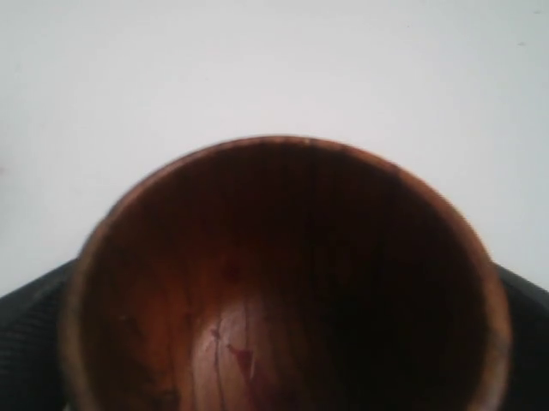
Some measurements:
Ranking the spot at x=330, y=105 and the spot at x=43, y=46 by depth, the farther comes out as the spot at x=43, y=46.
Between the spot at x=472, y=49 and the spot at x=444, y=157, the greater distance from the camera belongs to the spot at x=472, y=49.
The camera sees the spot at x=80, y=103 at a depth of 23 cm.
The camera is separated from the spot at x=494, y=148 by 21 cm.
